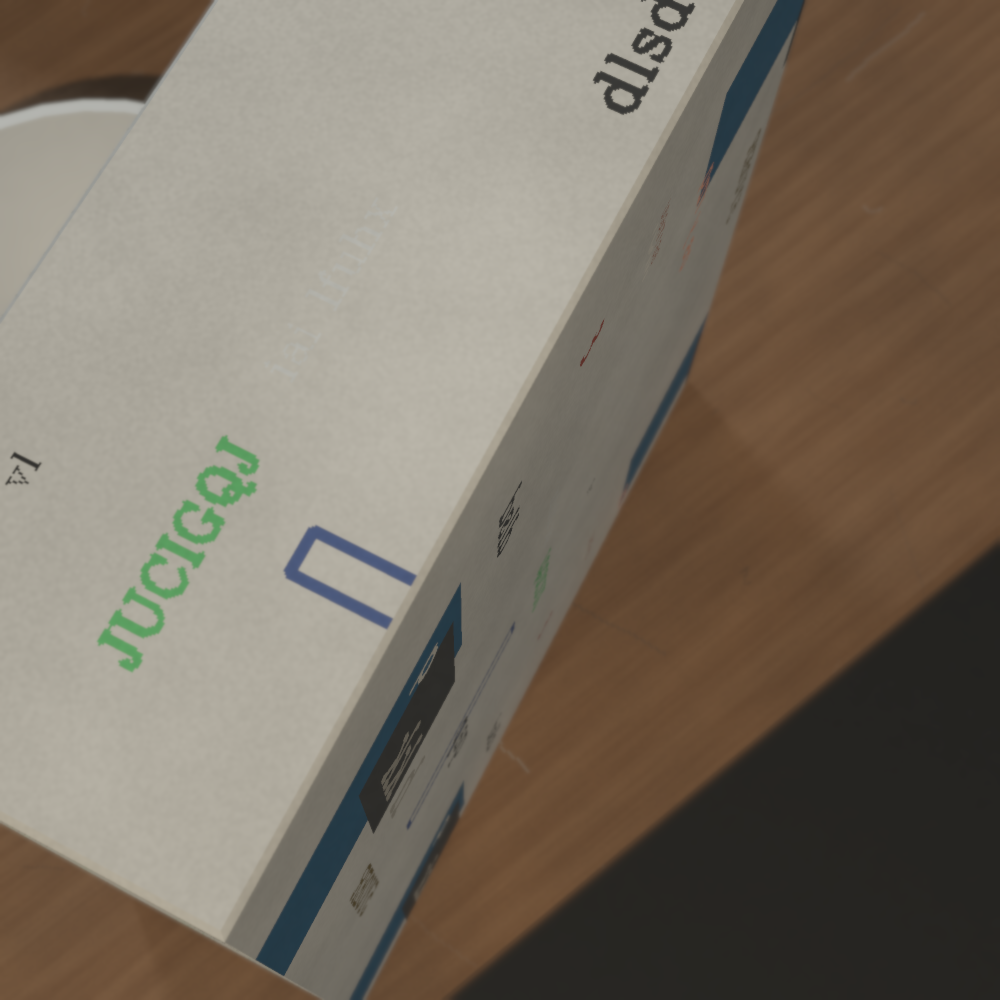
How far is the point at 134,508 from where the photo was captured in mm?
183

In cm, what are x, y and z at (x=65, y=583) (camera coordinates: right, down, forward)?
(-4.6, 0.9, 18.0)

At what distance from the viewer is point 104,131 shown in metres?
0.397

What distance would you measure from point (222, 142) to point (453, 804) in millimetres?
184

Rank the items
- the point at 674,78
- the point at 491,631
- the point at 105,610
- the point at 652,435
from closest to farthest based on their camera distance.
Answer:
the point at 105,610 < the point at 674,78 < the point at 491,631 < the point at 652,435

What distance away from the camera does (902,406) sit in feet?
1.364

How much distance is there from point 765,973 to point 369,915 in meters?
1.007

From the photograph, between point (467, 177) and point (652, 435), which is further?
point (652, 435)

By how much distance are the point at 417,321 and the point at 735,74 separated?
0.227ft

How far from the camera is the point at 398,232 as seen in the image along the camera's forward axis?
0.194m

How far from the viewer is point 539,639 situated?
0.359 metres

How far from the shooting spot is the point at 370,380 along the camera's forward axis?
18.8 cm

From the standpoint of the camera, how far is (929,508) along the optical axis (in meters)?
0.407

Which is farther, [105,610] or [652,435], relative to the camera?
[652,435]

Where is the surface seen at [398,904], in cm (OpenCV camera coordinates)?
(-2.0, 8.0, 33.5)

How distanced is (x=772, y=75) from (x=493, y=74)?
0.090m

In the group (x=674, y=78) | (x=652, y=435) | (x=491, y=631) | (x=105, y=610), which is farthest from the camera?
(x=652, y=435)

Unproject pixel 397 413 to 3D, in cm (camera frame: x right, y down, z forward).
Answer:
(-1.1, -1.0, 18.7)

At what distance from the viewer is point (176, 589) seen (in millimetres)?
180

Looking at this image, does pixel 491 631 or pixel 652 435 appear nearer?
pixel 491 631

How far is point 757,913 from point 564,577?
3.167 ft

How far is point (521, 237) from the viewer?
194 millimetres

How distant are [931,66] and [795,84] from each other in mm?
37
